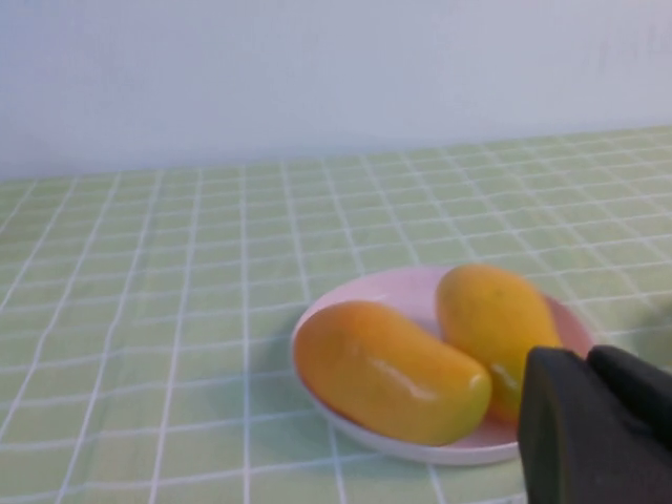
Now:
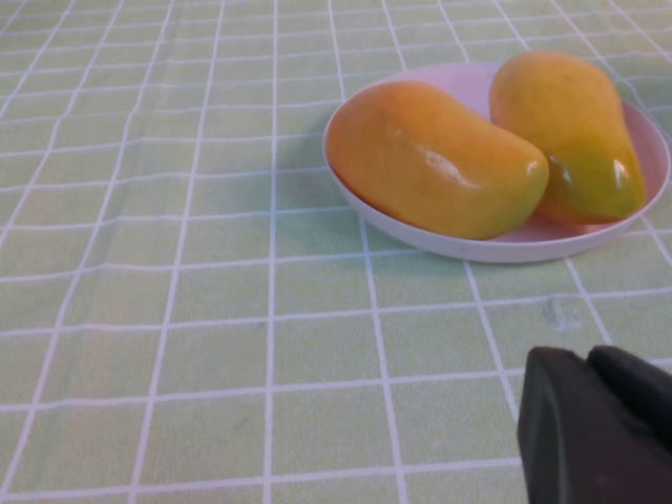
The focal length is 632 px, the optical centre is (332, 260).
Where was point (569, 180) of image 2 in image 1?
[511, 385]
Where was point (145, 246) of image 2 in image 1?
[125, 463]
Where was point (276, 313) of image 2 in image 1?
out of view
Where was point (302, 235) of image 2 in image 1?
[275, 443]
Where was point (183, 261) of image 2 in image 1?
[161, 477]
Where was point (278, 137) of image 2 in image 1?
[250, 341]
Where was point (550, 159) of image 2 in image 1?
[492, 368]
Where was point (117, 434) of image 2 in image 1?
out of view
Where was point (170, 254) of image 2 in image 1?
[149, 470]
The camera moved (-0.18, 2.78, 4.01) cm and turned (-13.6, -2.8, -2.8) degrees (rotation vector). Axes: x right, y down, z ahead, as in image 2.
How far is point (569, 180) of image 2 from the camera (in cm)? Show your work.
Match in image 1: (511, 385)
Lens distortion: small
Without the rotation = (511, 385) rotated by (13.6, 2.8, 2.8) degrees = (538, 243)
Disparity in y = 243 - 180 = 63 px
Pixels from centre = 243 - 260 = -17 px
Depth = (focal length * move down - pixels from centre * move ahead) / disparity = (632 * 2.78 - (-17) * 4.01) / 63 = (1756.96 - (-68.17)) / 63 = 1825.13 / 63 = 29.0 cm
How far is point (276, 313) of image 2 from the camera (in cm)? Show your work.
Match in image 1: out of view, so can't triangulate
Depth ≈ 29.4 cm
